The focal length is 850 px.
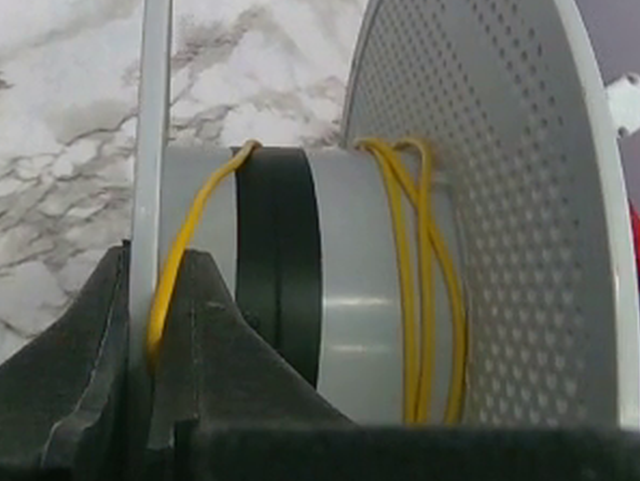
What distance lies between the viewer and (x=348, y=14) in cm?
64.1

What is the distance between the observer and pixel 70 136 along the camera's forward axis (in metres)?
0.478

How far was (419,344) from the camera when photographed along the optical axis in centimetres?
18.0

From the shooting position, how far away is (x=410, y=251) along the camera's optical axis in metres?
0.183

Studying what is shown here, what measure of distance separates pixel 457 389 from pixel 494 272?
0.027 metres

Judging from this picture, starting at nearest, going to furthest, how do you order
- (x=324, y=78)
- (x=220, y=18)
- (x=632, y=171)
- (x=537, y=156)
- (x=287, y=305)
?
(x=537, y=156) < (x=287, y=305) < (x=220, y=18) < (x=324, y=78) < (x=632, y=171)

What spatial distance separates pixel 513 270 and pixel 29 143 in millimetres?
367

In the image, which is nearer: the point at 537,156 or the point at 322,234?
the point at 537,156

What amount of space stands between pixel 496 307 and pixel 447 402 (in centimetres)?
2.5

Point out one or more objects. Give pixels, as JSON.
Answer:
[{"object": "thin yellow cable", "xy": [425, 283]}]

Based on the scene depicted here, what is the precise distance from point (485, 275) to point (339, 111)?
45.6cm

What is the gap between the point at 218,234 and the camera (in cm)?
17.3

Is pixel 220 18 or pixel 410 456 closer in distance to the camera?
pixel 410 456

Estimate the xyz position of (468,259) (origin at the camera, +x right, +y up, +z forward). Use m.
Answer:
(0.030, -0.004, 0.179)

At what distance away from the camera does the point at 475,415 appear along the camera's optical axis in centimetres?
17.5

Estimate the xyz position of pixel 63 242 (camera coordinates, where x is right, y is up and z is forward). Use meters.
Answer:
(-0.145, -0.002, 0.465)

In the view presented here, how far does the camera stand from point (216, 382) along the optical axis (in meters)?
0.088

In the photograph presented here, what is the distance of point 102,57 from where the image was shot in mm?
500
